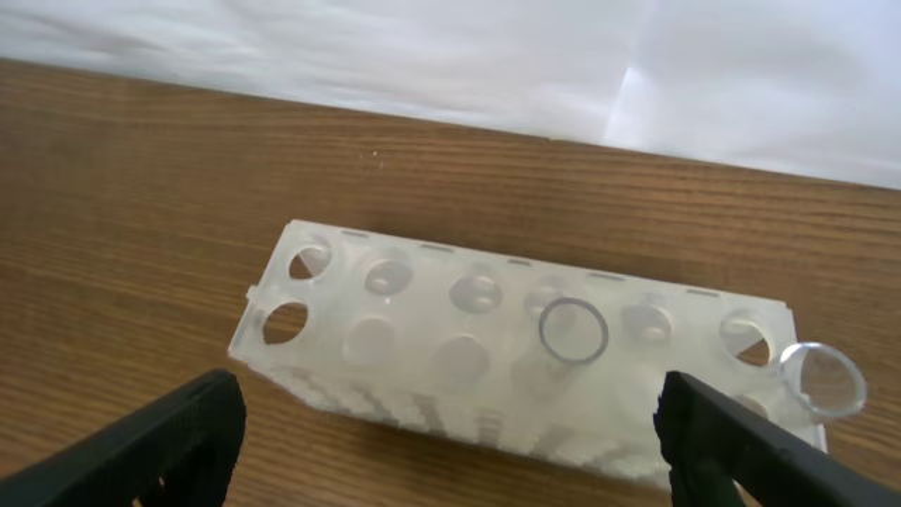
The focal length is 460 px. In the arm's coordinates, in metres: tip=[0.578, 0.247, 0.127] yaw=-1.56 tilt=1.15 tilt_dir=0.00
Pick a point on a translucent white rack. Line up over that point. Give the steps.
Translucent white rack: pixel (486, 349)
Spot straight below the gripper: (469, 472)
Offset right in the image ≈ 0.007 m
Offset up in the image ≈ 0.027 m
Image right, in the arm's axes = (cos(yaw), sin(yaw)) = (cos(-1.56), sin(-1.56)) = (0.011, -1.000)
Image up, in the arm's axes = (-sin(yaw), cos(yaw)) = (1.000, 0.011)
Move = offset right · image right + offset up · image up = 0.007 · (0.011, -1.000) + 0.027 · (1.000, 0.011) = (0.027, -0.007) m
New position = tip + move = (0.578, 0.247) + (0.027, -0.007) = (0.605, 0.240) m
Length of the move = √(0.027² + (-0.007)²) = 0.028 m
Lined up to begin with (within 0.02 m)? 0.028 ≥ 0.02, so no
